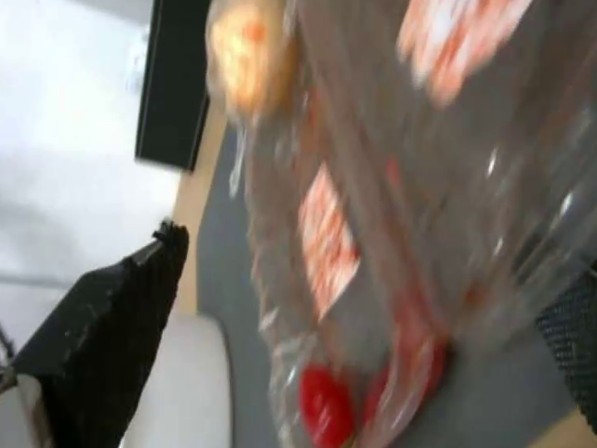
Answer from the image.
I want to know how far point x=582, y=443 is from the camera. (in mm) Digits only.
99
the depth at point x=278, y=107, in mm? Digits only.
320
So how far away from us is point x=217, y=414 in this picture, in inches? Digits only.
13.4
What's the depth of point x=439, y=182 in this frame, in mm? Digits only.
155
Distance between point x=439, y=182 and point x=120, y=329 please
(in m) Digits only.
0.117
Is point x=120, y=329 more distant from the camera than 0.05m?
Yes
